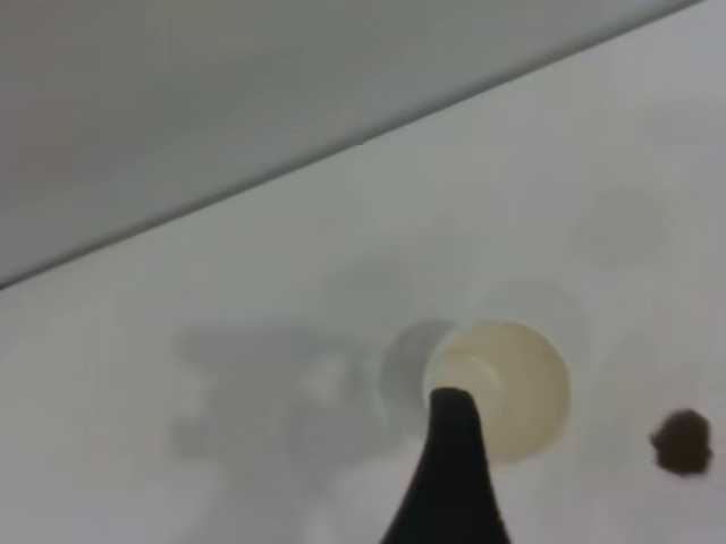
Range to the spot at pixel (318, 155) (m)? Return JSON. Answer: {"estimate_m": 0.572}
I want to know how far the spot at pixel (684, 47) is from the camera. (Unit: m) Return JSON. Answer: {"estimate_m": 0.585}
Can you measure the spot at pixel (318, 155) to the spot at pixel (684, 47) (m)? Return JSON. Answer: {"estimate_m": 0.318}
